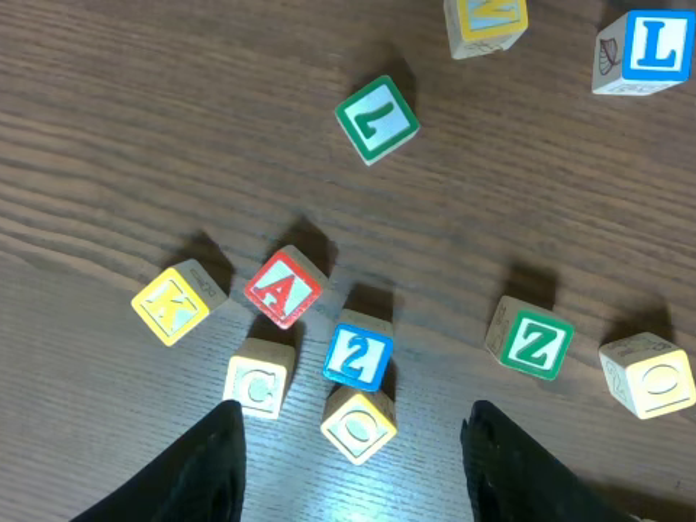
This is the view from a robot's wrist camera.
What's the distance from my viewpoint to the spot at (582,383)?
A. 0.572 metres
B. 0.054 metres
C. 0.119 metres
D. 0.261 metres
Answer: D.
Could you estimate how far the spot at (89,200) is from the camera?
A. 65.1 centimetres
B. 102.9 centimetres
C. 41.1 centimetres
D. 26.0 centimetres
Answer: D.
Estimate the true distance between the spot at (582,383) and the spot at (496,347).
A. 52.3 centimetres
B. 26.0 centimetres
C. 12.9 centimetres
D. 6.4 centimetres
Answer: D.
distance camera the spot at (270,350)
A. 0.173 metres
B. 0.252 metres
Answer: B.
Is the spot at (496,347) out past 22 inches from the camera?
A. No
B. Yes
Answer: A.
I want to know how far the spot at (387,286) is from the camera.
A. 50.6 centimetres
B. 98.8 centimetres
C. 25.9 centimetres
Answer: C.
